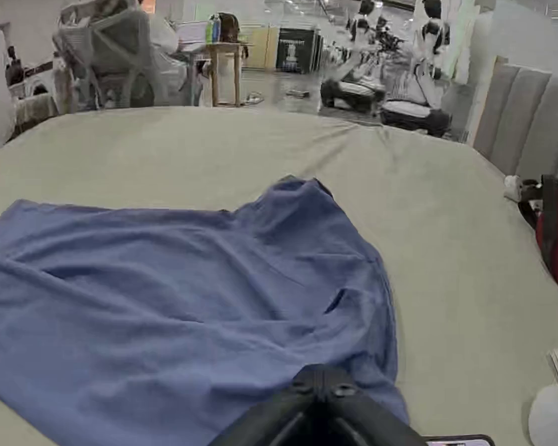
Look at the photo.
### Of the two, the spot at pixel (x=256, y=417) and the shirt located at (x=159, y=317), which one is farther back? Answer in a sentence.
The shirt located at (x=159, y=317) is deeper.

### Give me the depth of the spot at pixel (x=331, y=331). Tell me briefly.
Around 21.6 cm.

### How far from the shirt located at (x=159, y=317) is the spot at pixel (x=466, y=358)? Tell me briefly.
Estimated: 30.1 cm.

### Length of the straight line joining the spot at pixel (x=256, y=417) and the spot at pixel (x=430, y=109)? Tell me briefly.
Approximately 312.6 cm.

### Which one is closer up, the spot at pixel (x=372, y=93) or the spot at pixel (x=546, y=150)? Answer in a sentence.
The spot at pixel (x=546, y=150) is in front.

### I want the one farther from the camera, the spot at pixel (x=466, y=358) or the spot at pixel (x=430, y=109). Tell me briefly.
the spot at pixel (x=430, y=109)

